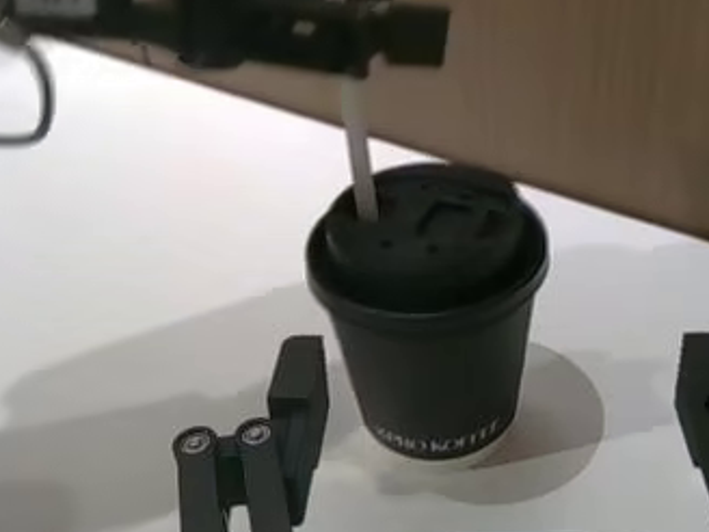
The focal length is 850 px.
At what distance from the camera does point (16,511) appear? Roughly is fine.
approx. 14 in

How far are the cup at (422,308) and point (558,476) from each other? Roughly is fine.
approx. 4 in

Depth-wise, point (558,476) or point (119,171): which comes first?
point (558,476)

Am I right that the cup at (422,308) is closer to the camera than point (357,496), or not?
yep

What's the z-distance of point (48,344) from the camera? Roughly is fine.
approx. 17 in

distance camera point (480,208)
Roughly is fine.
approx. 12 in

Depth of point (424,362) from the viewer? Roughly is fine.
approx. 12 in

